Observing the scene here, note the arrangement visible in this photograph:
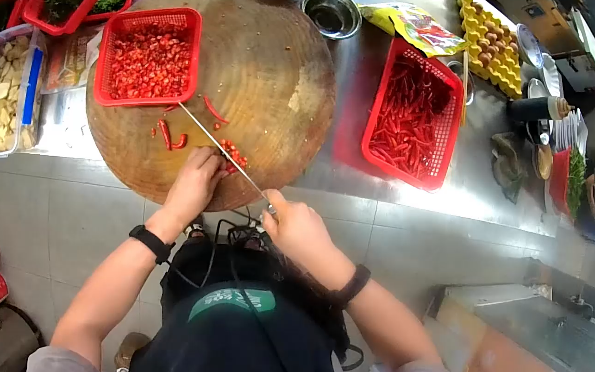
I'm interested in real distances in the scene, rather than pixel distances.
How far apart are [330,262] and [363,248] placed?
129.3 centimetres

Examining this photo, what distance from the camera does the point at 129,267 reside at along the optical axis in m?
0.32

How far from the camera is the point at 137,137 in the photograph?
0.44 metres

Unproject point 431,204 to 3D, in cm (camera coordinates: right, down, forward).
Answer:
(35.3, 4.1, 68.9)

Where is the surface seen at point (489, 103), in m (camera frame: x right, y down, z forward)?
(0.639, -0.282, 0.754)

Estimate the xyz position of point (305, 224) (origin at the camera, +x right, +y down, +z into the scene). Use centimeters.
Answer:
(1.1, 5.3, 39.6)

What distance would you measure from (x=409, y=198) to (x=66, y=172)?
5.040 feet

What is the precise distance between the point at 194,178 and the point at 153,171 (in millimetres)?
109

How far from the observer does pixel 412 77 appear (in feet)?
1.93

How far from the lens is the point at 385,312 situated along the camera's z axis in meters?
0.35

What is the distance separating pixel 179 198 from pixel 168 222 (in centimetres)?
4.0

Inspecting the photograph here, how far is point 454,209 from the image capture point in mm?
722

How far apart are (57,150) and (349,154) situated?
0.69 metres

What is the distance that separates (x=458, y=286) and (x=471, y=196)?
1.37 m

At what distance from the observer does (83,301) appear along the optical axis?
0.842 ft

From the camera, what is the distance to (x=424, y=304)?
1770 mm

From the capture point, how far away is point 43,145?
45.7 centimetres

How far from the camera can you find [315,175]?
24.40 inches
